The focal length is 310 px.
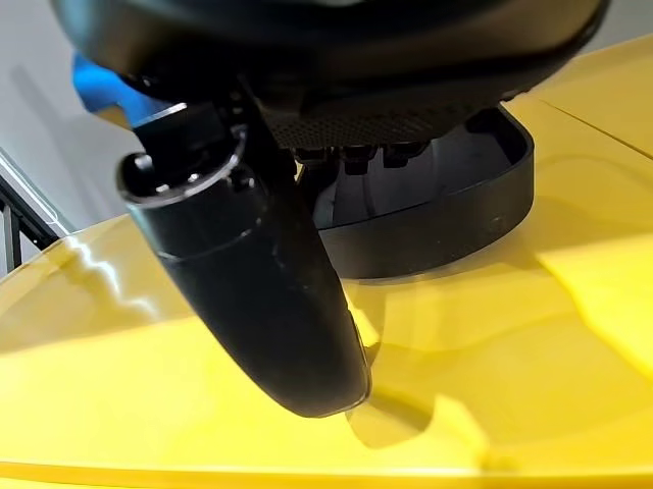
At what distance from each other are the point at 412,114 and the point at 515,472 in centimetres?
12.7

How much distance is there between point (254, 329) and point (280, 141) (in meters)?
0.04

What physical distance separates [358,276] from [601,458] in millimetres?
109

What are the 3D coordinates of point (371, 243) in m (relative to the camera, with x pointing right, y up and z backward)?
(0.021, 0.005, -0.144)

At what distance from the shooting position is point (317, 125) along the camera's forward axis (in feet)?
0.22

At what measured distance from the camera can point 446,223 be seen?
142 mm

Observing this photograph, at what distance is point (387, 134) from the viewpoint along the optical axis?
7.2 centimetres

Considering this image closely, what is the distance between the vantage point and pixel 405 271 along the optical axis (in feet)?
0.49

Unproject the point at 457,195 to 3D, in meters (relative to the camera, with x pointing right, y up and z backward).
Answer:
(0.059, 0.027, -0.139)

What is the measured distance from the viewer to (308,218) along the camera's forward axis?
0.07 meters

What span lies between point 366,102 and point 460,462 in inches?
5.06

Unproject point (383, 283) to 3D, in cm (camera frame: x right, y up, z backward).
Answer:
(3.2, -1.6, -17.1)

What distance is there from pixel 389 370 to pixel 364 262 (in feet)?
0.16

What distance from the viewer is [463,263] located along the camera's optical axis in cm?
16.8

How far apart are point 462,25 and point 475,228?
0.381 feet

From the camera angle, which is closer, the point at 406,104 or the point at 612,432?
the point at 406,104

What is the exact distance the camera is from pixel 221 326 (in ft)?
0.20

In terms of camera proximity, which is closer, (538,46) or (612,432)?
(538,46)

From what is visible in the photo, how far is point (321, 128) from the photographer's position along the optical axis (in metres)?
0.07

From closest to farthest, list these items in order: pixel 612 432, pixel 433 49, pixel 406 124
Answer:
1. pixel 433 49
2. pixel 406 124
3. pixel 612 432

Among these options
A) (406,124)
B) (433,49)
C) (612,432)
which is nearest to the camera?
(433,49)

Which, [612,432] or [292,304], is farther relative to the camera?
[612,432]

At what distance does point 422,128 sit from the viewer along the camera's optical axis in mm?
69
